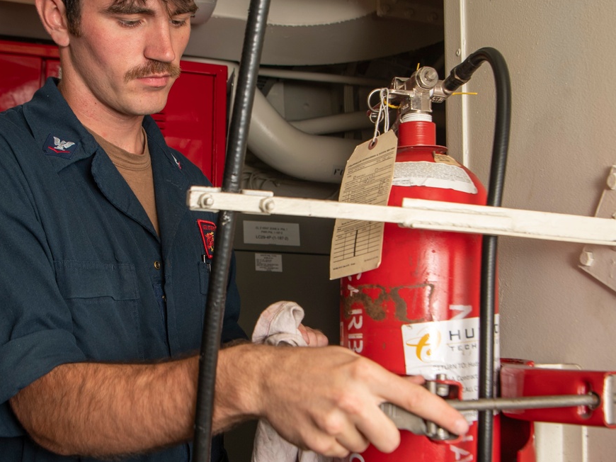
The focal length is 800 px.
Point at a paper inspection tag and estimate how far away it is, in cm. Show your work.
Location: (363, 190)
Edges: (345, 276), (381, 135)
Size in pixels = sqrt((381 - 345)^2 + (276 - 135)^2) = 146 px
True size ≈ 14.6 cm
Distance from the camera = focal length * true size / size in pixels = 800 * 14.6 / 146 = 80.0 cm
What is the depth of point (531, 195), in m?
0.939
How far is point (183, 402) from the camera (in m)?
0.737
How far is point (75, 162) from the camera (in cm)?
102.1
